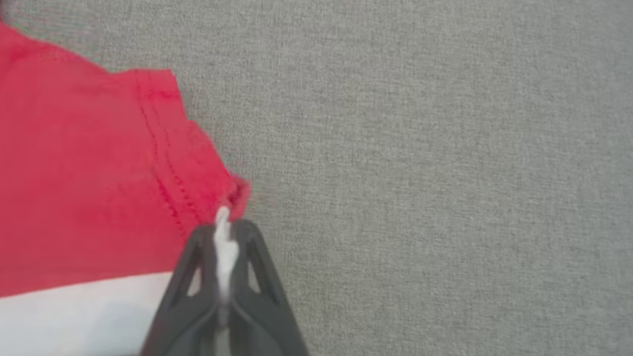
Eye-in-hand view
point 312,72 camera range:
9.0 inches
point 82,329 range from camera:
6.1 inches
dist point 312,72 to point 157,256:
4.7 inches
range to point 157,41:
8.3 inches
